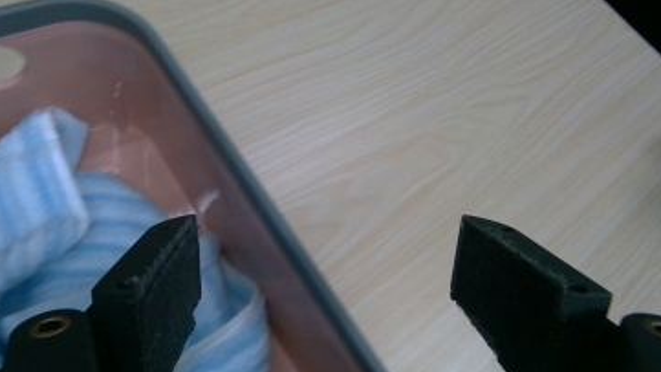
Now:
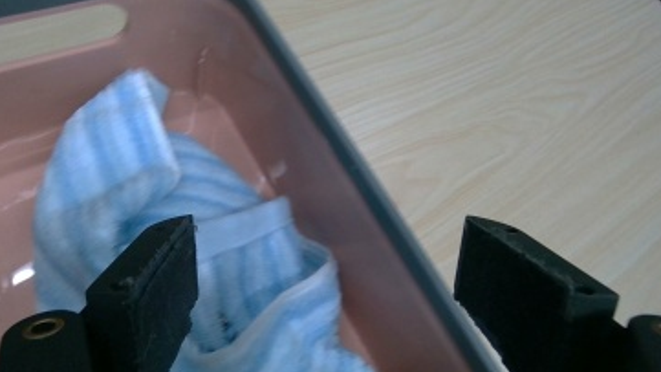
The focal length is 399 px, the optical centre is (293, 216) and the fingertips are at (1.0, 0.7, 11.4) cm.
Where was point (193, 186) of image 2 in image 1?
[106, 231]
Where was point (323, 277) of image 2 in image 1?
[244, 320]
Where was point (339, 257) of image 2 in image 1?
[267, 292]
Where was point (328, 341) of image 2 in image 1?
out of view
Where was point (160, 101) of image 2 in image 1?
[76, 140]
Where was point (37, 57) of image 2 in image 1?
out of view
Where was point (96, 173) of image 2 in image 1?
out of view
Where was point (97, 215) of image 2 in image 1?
out of view
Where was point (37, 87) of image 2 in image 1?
out of view
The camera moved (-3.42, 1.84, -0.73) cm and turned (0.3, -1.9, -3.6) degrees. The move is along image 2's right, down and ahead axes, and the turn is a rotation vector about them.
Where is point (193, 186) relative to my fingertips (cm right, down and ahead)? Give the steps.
In image 1: (106, 231)
Lens distortion: small
Corrected for the turn = (106, 231) rotated by (-0.3, 1.9, 3.6) degrees = (121, 222)
Disparity in x = 121 - 193 = -72 px
Pixels from centre = 121 - 293 = -172 px
Depth = (focal length · move right - pixels from centre · move ahead) / disparity = (399 · (-3.42) - (-172) · (-0.73)) / (-72) = (-1364.58 - 125.56) / (-72) = -1490.14 / (-72) = 20.7 cm
Right of the camera = (x - centre x) · depth / focal length = (193 - 293) · 20.7 / 399 = -5.2 cm
Down from the camera = (y - centre y) · depth / focal length = (186 - 216) · 20.7 / 399 = -1.6 cm
From the fingertips = (right, down, depth) - fingertips = (-5.2, -1.6, 20.7) - (1.0, 0.7, 11.4) = (-6.2, -2.3, 9.3) cm
Is that point where the fingertips would close? no
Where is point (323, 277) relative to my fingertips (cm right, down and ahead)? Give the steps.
In image 1: (244, 320)
Lens distortion: small
Corrected for the turn = (244, 320) rotated by (-0.3, 1.9, 3.6) degrees = (251, 319)
Disparity in x = 251 - 323 = -72 px
Pixels from centre = 251 - 293 = -42 px
Depth = (focal length · move right - pixels from centre · move ahead) / disparity = (399 · (-3.42) - (-42) · (-0.73)) / (-72) = (-1364.58 - 30.66) / (-72) = -1395.24 / (-72) = 19.4 cm
Right of the camera = (x - centre x) · depth / focal length = (323 - 293) · 19.4 / 399 = 1.5 cm
Down from the camera = (y - centre y) · depth / focal length = (277 - 216) · 19.4 / 399 = 3.0 cm
From the fingertips = (right, down, depth) - fingertips = (1.5, 3.0, 19.4) - (1.0, 0.7, 11.4) = (0.5, 2.3, 8.0) cm
Is that point where the fingertips would close? no
